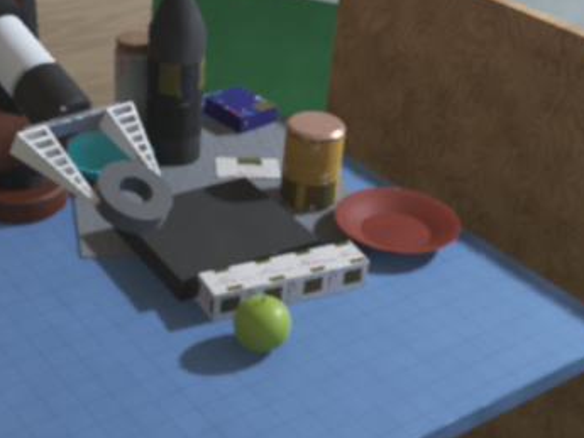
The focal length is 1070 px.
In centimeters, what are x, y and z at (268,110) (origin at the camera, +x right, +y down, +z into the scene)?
(-3.5, -15.9, 156.7)

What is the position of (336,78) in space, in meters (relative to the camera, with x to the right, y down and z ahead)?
(0.073, -0.238, 1.821)

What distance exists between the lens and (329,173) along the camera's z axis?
135.3 cm

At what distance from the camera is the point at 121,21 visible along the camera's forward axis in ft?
6.008

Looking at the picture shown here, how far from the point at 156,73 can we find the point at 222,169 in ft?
0.535

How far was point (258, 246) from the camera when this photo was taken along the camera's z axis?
1242 millimetres

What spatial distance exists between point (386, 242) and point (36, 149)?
535 mm

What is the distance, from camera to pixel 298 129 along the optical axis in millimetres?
1331

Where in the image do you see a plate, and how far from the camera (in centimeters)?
(396, 220), 137.0 centimeters

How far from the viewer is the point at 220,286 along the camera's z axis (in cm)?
116.1

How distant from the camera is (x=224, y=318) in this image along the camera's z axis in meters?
1.171

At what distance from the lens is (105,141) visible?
1460 millimetres

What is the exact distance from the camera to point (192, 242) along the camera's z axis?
1236 mm

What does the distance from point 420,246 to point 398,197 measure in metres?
0.098
